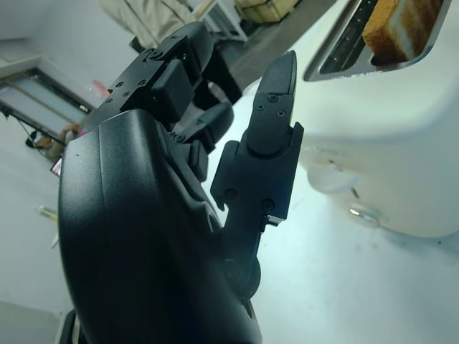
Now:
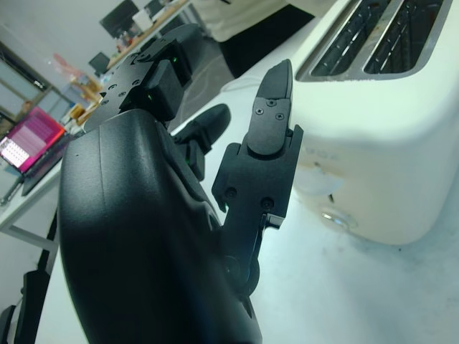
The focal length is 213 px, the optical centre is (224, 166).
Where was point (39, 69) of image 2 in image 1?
[82, 95]
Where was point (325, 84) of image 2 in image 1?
[333, 79]
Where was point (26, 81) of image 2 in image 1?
[73, 106]
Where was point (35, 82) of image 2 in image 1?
[80, 107]
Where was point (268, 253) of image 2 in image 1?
[299, 251]
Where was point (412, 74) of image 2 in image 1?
[419, 61]
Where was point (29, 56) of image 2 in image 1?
[73, 85]
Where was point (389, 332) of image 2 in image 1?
[429, 329]
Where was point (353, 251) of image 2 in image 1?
[388, 246]
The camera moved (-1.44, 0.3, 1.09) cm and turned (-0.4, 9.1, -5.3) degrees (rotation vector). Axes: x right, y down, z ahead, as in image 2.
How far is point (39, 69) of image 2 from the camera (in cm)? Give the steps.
In image 1: (82, 95)
Lens distortion: small
Corrected for the turn = (82, 95) rotated by (0.4, -9.1, 5.3) degrees = (35, 68)
Parallax in x = 35 - 39 = -4 px, too small to triangulate
Depth ≈ 326.4 cm
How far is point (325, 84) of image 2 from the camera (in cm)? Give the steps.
In image 1: (333, 79)
Lens distortion: small
Corrected for the turn = (333, 79) rotated by (0.4, -9.1, 5.3) degrees = (300, 91)
Parallax in x = 300 - 325 = -25 px
Pixels from centre = 300 - 224 = 76 px
Depth = (focal length × move right - pixels from centre × move ahead) / parallax = (213 × (-1.44) - 76 × 1.09) / (-25) = (-306.72 - 82.84) / (-25) = -389.56 / (-25) = 15.6 cm
